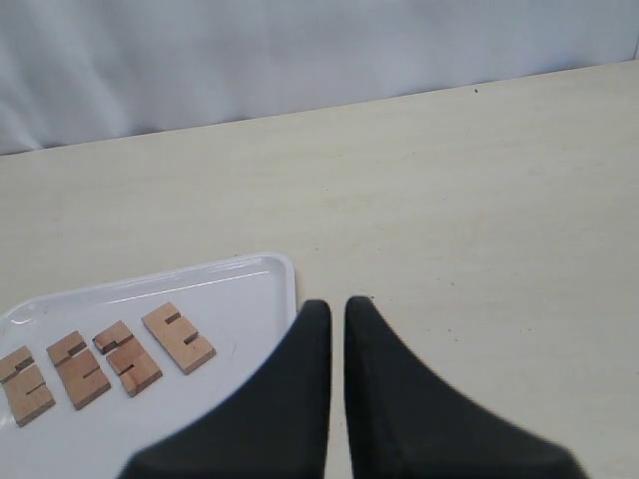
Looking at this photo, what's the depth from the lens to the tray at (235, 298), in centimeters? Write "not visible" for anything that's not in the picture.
40.2 cm.
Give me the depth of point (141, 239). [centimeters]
50.5 cm.
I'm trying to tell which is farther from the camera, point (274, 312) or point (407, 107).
Point (407, 107).
